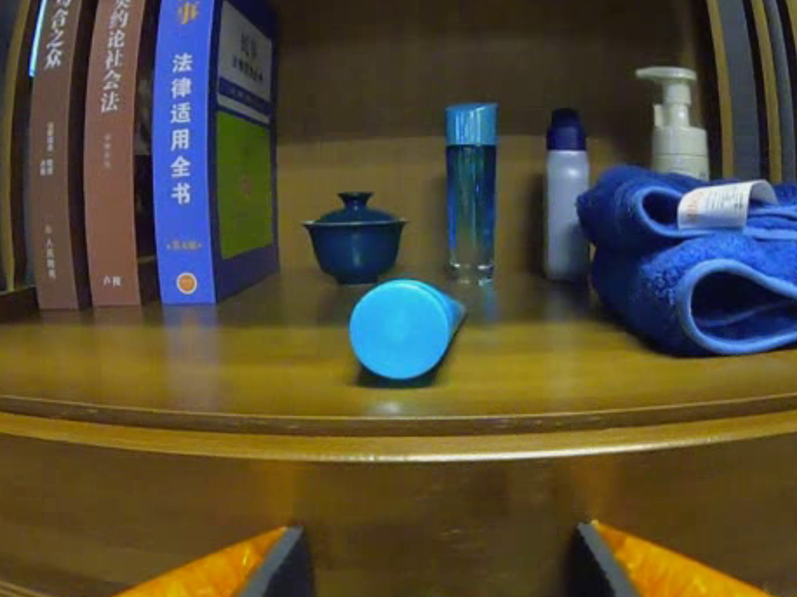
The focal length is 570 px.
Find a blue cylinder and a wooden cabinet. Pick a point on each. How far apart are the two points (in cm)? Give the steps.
Blue cylinder: at (406, 328), depth ≈ 17.4 cm
Wooden cabinet: at (432, 500), depth ≈ 13.6 cm
Gap in the image plane ≈ 4.9 cm
Depth gap = 17.4 − 13.6 = 3.8 cm
Total distance = √(gap in the image plane² + depth gap²) = √(4.9² + 3.8²) = 6.2 cm
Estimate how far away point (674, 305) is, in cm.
19.1
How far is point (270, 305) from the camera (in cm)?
32.3
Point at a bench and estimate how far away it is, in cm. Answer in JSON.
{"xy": [223, 368], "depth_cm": 19.4}
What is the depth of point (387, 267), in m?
0.41
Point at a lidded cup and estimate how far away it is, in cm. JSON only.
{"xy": [355, 239], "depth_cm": 37.7}
